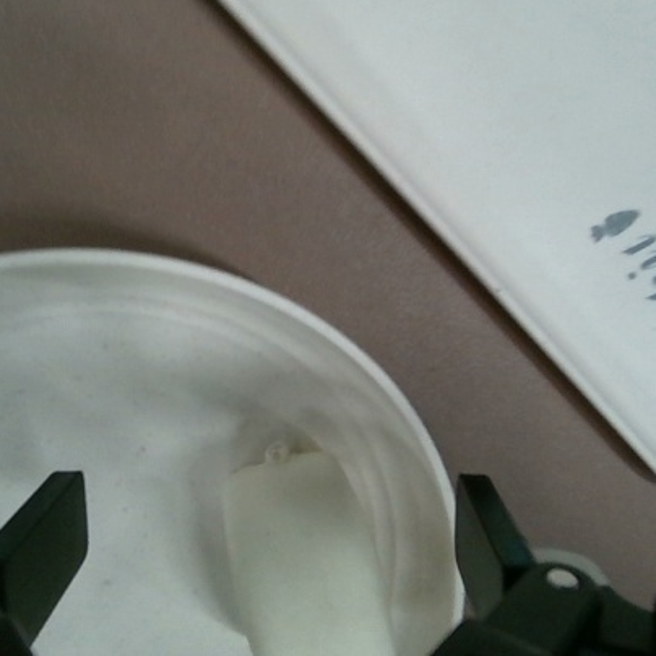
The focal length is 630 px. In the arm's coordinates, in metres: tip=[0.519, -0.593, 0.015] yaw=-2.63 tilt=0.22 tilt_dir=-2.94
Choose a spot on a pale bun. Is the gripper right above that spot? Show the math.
Pale bun: pixel (296, 543)
Where the gripper would land: (270, 511)
Error right in the picture ≈ 0.004 m
Error up in the picture ≈ -0.002 m
Picture right, in the arm's axes = (cos(yaw), sin(yaw)) = (cos(-2.63), sin(-2.63)) = (-0.872, -0.490)
Picture up, in the arm's axes = (-sin(yaw), cos(yaw)) = (0.490, -0.872)
Move = error right · picture right + error up · picture up = 0.004 · (-0.872, -0.490) + (-0.002) · (0.490, -0.872) = (-0.004, 0.000) m
New position = tip + move = (0.519, -0.593) + (-0.004, 0.000) = (0.515, -0.593) m
Length of the move = √((-0.004)² + 0.000²) = 0.004 m
Lined up (within 0.02 m)? 0.004 < 0.02, so yes
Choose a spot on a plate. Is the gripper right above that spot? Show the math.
Plate: pixel (30, 362)
Where the gripper would land: (270, 511)
Error right in the picture ≈ -0.058 m
Error up in the picture ≈ 0.042 m
Picture right, in the arm's axes = (cos(yaw), sin(yaw)) = (cos(-2.63), sin(-2.63)) = (-0.872, -0.490)
Picture up, in the arm's axes = (-sin(yaw), cos(yaw)) = (0.490, -0.872)
Move = error right · picture right + error up · picture up = -0.058 · (-0.872, -0.490) + 0.042 · (0.490, -0.872) = (0.071, -0.008) m
New position = tip + move = (0.519, -0.593) + (0.071, -0.008) = (0.590, -0.601) m
Length of the move = √(0.071² + (-0.008)²) = 0.071 m
Lined up (within 0.02 m)? 0.071 ≥ 0.02, so no
